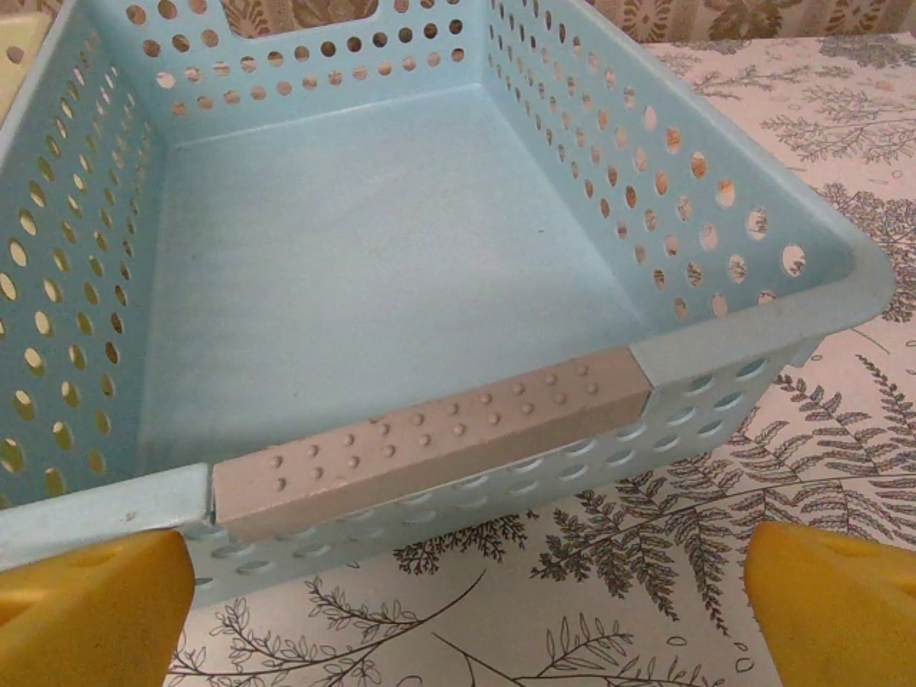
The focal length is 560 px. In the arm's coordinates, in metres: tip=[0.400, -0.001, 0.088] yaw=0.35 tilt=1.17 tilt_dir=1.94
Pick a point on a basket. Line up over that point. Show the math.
Basket: at (411, 272)
Going straight down, the gripper lands at: (483, 661)
Offset right in the image ≈ -0.026 m
Offset up in the image ≈ 0.149 m
Image right, in the arm's axes = (cos(yaw), sin(yaw)) = (cos(0.35), sin(0.35)) = (0.939, 0.343)
Image up, in the arm's axes = (-sin(yaw), cos(yaw)) = (-0.343, 0.939)
Move = offset right × image right + offset up × image up = -0.026 × (0.939, 0.343) + 0.149 × (-0.343, 0.939) = (-0.076, 0.131) m
New position = tip + move = (0.400, -0.001) + (-0.076, 0.131) = (0.324, 0.130) m
Length of the move = √((-0.076)² + 0.131²) = 0.151 m
Lined up before moving (within 0.02 m)? 0.151 ≥ 0.02, so no
